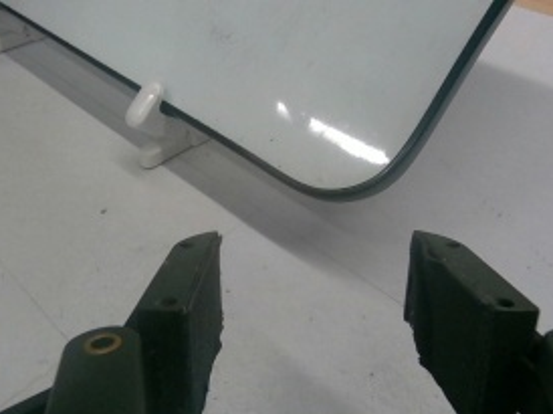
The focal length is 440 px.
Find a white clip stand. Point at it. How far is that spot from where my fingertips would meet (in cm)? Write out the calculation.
Where the fingertips would meet: at (310, 267), depth ≈ 11.2 cm
White clip stand: at (168, 136), depth ≈ 20.8 cm
Forward = object depth - fingertip depth = 20.8 - 11.2 = 9.6 cm
Right of the fingertips ≈ -6.0 cm
Down from the fingertips ≈ -5.6 cm
Total distance = √(forward² + right² + down²) = √(9.6² + (-6.0)² + (-5.6)²) = 12.6 cm
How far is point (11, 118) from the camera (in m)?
0.241
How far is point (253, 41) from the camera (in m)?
0.179
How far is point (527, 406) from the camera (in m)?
0.071
